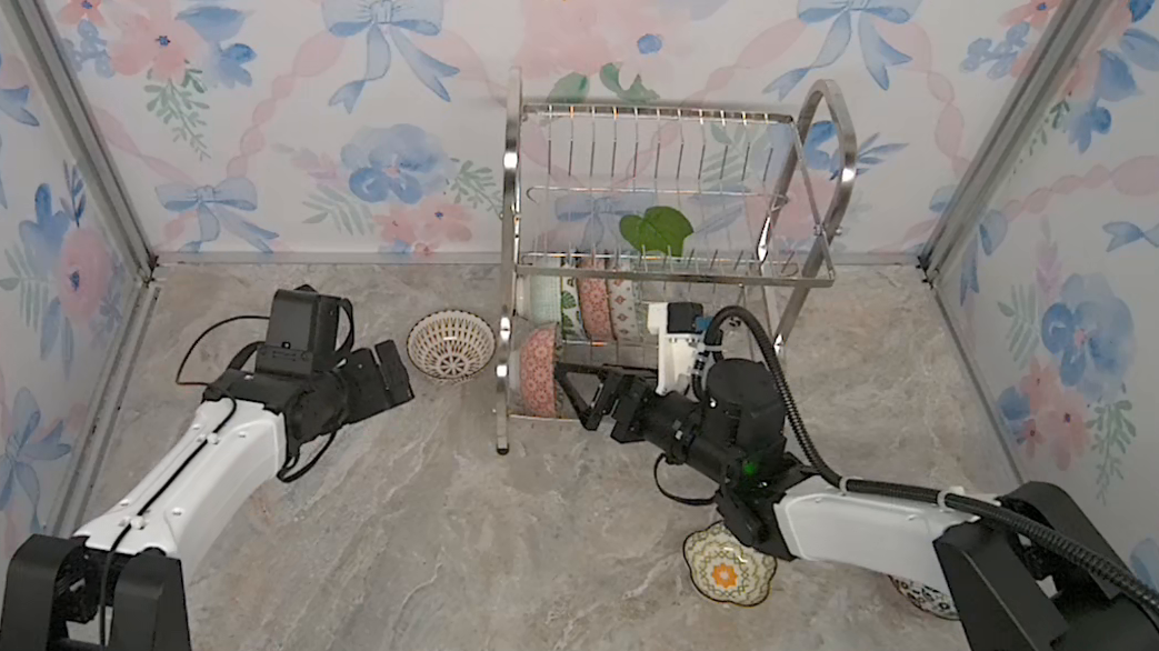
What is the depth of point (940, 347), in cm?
113.8
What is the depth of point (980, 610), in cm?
49.4
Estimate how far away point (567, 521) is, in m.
0.965
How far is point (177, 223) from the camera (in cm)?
122.6
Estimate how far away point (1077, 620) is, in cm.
49.1
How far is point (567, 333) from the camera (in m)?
1.026
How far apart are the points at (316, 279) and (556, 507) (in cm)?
49.9
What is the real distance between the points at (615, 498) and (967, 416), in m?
0.477
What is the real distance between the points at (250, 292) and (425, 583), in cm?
51.6
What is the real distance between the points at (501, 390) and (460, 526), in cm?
16.8
